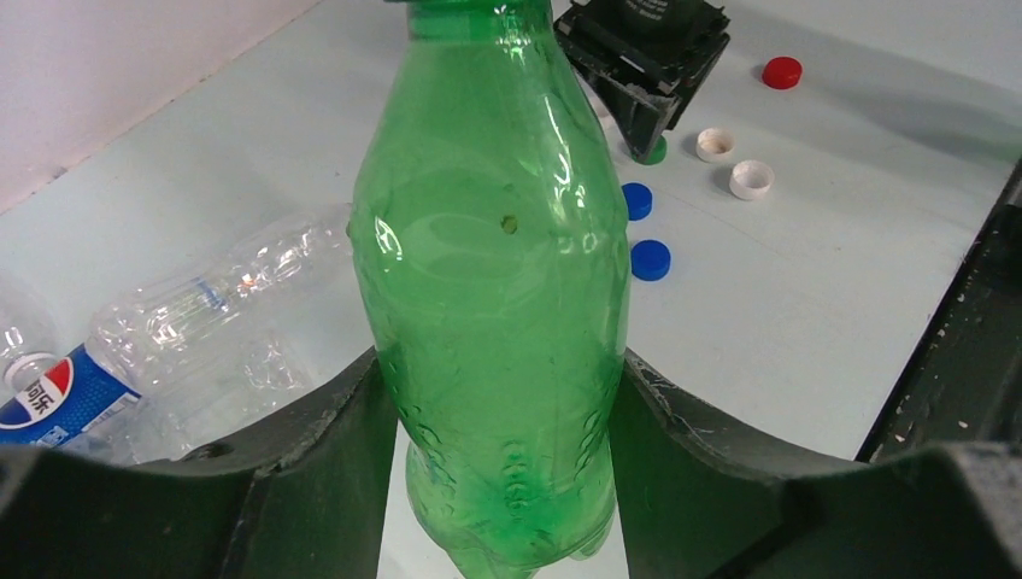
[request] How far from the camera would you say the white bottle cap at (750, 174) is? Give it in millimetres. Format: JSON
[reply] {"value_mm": 417}
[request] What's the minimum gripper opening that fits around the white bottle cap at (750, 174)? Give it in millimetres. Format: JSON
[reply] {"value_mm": 35}
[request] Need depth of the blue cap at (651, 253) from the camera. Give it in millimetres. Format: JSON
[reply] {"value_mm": 385}
